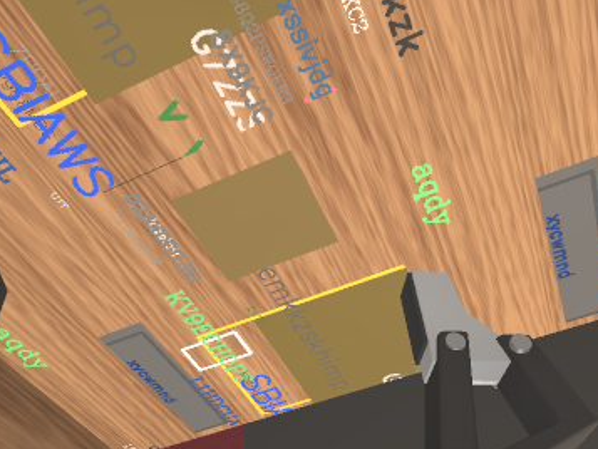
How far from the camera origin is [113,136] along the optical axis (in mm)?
289

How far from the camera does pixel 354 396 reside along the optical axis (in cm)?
75.4

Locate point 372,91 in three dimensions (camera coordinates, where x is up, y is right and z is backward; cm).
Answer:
(6.2, 3.4, -28.7)

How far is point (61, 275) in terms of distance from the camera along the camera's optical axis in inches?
13.51

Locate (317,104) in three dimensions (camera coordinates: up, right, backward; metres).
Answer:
(0.056, 0.008, -0.289)

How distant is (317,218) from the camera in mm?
333

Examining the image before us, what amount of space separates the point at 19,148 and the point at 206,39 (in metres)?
0.109

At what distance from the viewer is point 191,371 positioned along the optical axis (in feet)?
1.344

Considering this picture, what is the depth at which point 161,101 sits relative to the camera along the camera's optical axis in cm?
28.0

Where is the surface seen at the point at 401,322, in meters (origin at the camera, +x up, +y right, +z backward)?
(-0.063, 0.065, -0.395)

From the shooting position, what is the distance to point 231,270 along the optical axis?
0.353 m

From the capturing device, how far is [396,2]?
0.262 meters

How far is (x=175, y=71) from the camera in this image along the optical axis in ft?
0.889
